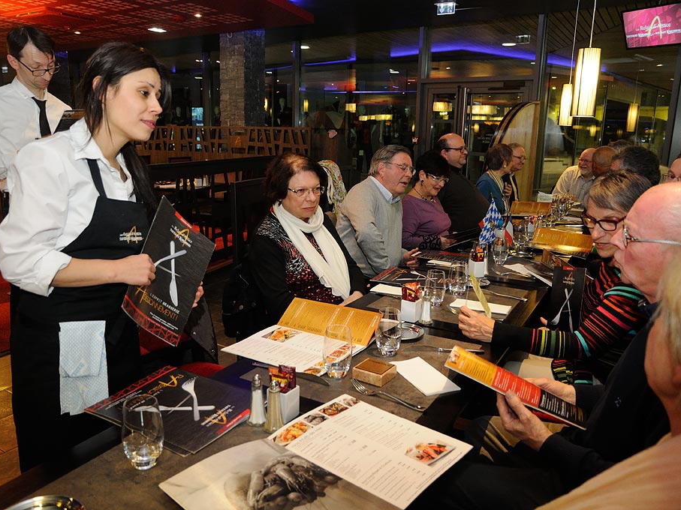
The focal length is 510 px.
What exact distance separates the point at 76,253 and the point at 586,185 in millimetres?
6368

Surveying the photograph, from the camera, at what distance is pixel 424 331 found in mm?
2067

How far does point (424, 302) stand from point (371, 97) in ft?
29.3

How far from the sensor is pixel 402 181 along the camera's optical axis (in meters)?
3.74

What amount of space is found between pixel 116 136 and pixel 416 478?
1.36 m

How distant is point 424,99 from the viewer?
9434 millimetres

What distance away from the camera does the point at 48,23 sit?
9.08 m

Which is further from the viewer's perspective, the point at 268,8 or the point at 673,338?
the point at 268,8

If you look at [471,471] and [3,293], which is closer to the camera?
[471,471]

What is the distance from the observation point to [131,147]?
1807mm

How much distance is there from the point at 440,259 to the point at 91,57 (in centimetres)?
239

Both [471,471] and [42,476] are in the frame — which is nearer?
[42,476]

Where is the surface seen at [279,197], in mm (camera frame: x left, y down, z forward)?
(323, -305, 2696)

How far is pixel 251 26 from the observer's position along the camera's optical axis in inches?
348

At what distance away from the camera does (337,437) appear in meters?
1.25

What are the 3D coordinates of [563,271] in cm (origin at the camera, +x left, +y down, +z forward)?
(-101, 7, 232)

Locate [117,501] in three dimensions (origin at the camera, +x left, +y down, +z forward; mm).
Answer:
(448, 496, 1016)

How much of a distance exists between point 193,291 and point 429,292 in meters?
1.05

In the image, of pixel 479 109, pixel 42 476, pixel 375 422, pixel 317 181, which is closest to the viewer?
pixel 42 476

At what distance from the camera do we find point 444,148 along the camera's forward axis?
5.50 metres

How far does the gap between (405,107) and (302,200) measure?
7.79m

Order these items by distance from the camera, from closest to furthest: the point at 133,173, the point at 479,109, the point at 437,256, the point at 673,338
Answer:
the point at 673,338, the point at 133,173, the point at 437,256, the point at 479,109

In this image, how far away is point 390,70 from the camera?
10.1 meters
